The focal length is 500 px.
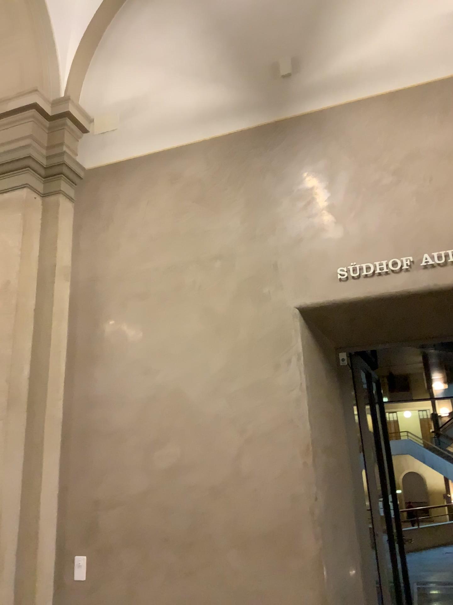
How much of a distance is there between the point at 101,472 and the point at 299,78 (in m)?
3.25

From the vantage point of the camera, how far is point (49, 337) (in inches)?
149

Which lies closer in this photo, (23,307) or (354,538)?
(354,538)

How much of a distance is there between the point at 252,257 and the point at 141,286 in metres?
0.88

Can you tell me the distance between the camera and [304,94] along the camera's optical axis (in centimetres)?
381

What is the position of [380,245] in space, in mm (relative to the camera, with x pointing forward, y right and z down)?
(3297, 1013, -329)

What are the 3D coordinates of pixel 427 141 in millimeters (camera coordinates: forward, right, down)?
(3379, 1355, -1036)

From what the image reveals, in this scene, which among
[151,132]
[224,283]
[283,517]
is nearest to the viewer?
[283,517]

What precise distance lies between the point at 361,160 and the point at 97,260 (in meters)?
2.14

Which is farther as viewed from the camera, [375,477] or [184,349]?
[375,477]

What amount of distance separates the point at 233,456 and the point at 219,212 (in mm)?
1740

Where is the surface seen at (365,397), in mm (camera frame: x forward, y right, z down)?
(3947, 1101, 792)

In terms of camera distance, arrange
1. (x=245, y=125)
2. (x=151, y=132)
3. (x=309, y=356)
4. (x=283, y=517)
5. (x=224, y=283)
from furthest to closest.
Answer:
(x=151, y=132) > (x=245, y=125) > (x=224, y=283) > (x=309, y=356) > (x=283, y=517)

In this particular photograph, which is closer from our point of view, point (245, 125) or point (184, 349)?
point (184, 349)

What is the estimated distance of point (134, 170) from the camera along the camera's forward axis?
4.18m

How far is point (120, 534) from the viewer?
3.31 m

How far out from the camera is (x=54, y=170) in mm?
4137

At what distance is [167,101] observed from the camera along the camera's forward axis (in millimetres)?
4246

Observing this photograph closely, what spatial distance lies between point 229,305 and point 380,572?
2.31 m

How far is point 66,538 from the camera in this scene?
338 cm

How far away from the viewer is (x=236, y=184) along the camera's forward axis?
149 inches

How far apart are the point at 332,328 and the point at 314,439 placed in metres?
0.81

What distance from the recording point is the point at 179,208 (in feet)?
12.8
